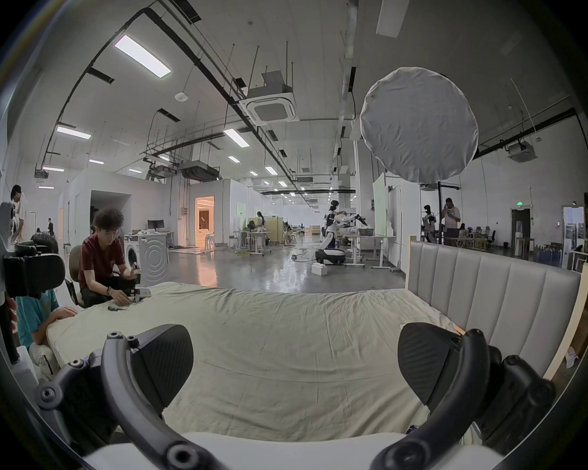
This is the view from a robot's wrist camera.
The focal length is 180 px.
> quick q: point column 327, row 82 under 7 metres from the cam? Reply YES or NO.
YES
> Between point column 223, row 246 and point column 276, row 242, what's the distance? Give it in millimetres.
Looks like 2237 millimetres.
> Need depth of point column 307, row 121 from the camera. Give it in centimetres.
Estimated at 631.4 centimetres.
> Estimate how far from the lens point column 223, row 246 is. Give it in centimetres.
That's 716.1 centimetres.
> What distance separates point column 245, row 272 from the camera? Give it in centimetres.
I'd say 370.5 centimetres.
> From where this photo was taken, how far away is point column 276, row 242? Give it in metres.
7.589 metres or so.
